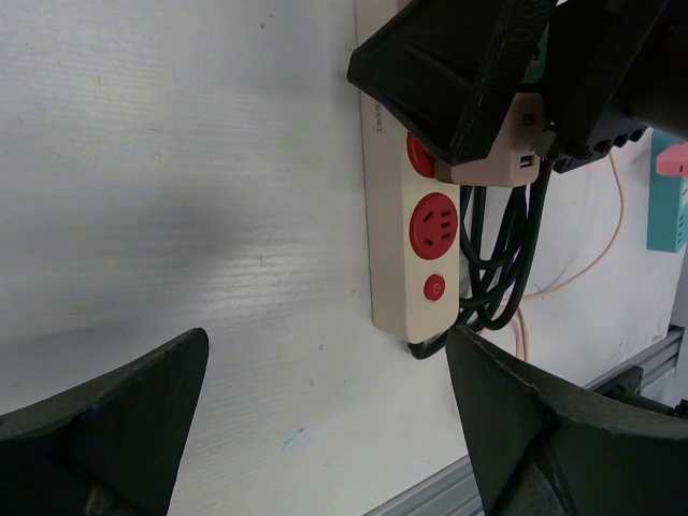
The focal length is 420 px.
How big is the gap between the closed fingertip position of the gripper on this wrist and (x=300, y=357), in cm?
8.5

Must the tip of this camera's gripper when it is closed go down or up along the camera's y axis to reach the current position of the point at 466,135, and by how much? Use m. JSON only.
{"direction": "up", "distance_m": 0.063}

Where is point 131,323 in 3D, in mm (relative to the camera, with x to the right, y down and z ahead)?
(-89, 25, 170)

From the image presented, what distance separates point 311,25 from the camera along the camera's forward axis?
0.19 metres

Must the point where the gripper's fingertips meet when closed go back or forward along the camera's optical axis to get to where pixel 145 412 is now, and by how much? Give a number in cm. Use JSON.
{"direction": "back", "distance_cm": 4.9}

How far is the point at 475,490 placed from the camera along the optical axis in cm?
37.0

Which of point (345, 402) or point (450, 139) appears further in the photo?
point (345, 402)

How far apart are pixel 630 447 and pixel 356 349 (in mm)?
200

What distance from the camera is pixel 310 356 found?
0.753 ft

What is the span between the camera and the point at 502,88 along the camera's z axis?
0.12 meters

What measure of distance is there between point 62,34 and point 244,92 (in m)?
0.07

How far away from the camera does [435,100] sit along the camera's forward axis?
0.487 feet

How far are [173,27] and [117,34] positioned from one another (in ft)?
0.07

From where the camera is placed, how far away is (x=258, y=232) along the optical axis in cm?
19.7

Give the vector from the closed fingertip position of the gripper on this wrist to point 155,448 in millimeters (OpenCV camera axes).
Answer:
(-41, 22, -44)

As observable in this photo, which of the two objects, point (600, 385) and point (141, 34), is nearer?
point (141, 34)

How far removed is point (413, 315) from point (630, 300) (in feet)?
1.43

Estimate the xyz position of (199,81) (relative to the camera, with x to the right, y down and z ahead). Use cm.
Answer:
(-6.1, -7.3, 16.8)

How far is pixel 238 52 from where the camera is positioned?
0.17 metres

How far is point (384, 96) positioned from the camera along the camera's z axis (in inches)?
6.50

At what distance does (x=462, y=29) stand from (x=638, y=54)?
5.3 cm

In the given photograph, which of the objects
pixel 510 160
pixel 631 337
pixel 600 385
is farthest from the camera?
pixel 631 337

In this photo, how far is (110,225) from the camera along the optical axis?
158 millimetres

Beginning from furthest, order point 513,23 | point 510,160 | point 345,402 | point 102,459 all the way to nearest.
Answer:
point 345,402
point 510,160
point 513,23
point 102,459

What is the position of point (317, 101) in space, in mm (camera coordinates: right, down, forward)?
(-16, -77, 202)

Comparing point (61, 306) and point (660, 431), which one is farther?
point (61, 306)

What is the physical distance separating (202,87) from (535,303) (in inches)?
12.79
